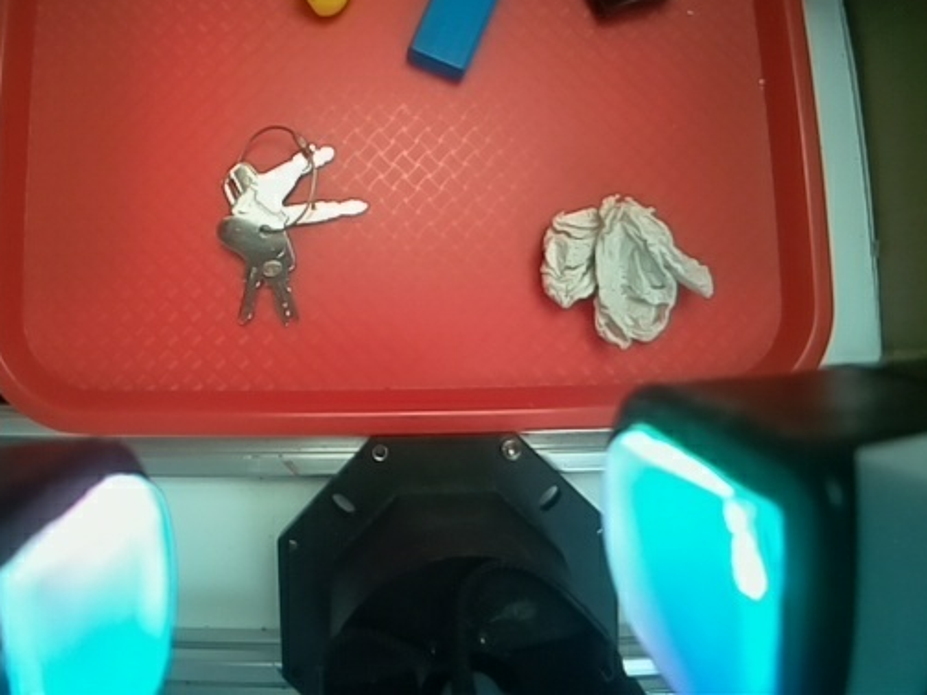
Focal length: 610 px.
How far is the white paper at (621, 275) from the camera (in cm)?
28.9
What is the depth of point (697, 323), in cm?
29.8
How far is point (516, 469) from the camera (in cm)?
27.4
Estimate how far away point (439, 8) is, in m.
0.294
